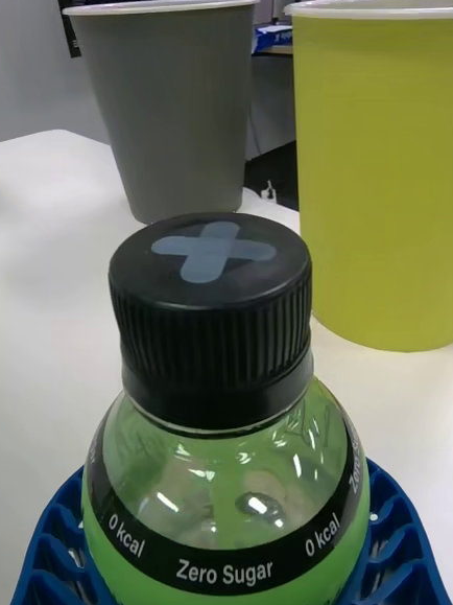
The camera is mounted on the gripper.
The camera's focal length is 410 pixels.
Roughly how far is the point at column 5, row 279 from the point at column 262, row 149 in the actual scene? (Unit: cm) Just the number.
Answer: 279.8
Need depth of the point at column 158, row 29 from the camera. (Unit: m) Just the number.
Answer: 0.382
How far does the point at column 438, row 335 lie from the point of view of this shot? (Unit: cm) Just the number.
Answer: 33.0
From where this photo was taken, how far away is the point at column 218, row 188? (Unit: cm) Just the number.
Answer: 51.0
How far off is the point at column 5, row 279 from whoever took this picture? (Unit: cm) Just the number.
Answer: 46.1
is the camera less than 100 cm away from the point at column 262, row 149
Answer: no
